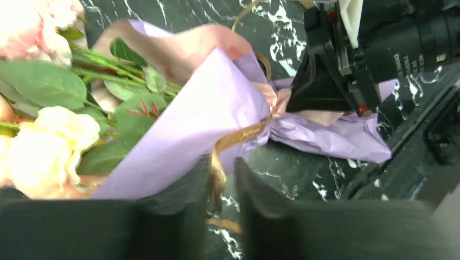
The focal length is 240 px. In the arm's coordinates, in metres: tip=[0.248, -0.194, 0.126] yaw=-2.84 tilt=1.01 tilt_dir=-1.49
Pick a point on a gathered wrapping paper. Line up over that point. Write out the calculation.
Gathered wrapping paper: at (206, 119)
Spot straight below the gripper: (189, 158)
Error right in the image ≈ -0.006 m (measured in the arm's xy plane; from this camera angle, the point appears right of the landing spot)
Error up in the image ≈ 0.029 m
Image right, in the arm's axes = (cos(yaw), sin(yaw)) = (cos(-2.84), sin(-2.84)) = (-0.955, -0.297)
Image up, in the arm's axes = (-sin(yaw), cos(yaw)) = (0.297, -0.955)
Move = error right × image right + error up × image up = -0.006 × (-0.955, -0.297) + 0.029 × (0.297, -0.955) = (0.014, -0.026) m
Target = tip + move = (0.248, -0.194) + (0.014, -0.026) = (0.262, -0.220) m
Distance to move = √(0.014² + (-0.026)²) = 0.030 m
Already lined up (within 0.02 m)? 0.030 ≥ 0.02, so no
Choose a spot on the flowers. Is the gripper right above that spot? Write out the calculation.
Flowers: at (49, 141)
Spot straight below the gripper: (189, 158)
Error right in the image ≈ -0.102 m
Error up in the image ≈ 0.012 m
Image right, in the arm's axes = (cos(yaw), sin(yaw)) = (cos(-2.84), sin(-2.84)) = (-0.955, -0.297)
Image up, in the arm's axes = (-sin(yaw), cos(yaw)) = (0.297, -0.955)
Move = error right × image right + error up × image up = -0.102 × (-0.955, -0.297) + 0.012 × (0.297, -0.955) = (0.101, 0.019) m
Target = tip + move = (0.248, -0.194) + (0.101, 0.019) = (0.349, -0.175) m
Distance to move = √(0.101² + 0.019²) = 0.103 m
Lined up (within 0.02 m)? 0.103 ≥ 0.02, so no
